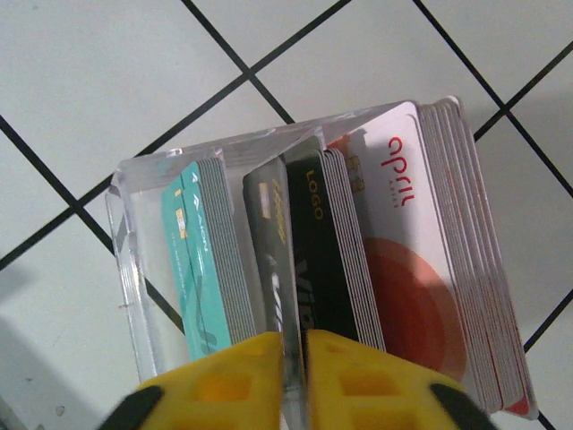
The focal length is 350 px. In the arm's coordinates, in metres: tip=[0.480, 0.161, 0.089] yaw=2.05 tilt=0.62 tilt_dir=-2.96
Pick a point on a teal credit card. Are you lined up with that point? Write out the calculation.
Teal credit card: pixel (190, 245)
Where the gripper would land if lowered vertically: (261, 313)
Error right in the picture ≈ -0.029 m
Error up in the picture ≈ 0.030 m
Picture right, in the arm's axes = (cos(yaw), sin(yaw)) = (cos(2.05), sin(2.05)) = (-0.461, 0.887)
Picture up, in the arm's axes = (-sin(yaw), cos(yaw)) = (-0.887, -0.461)
Move = error right × picture right + error up × picture up = -0.029 × (-0.461, 0.887) + 0.030 × (-0.887, -0.461) = (-0.013, -0.040) m
Goal = tip + move = (0.480, 0.161) + (-0.013, -0.040) = (0.467, 0.121) m
Length of the move = √((-0.013)² + (-0.040)²) = 0.042 m
Lined up (within 0.02 m)? 0.042 ≥ 0.02, so no
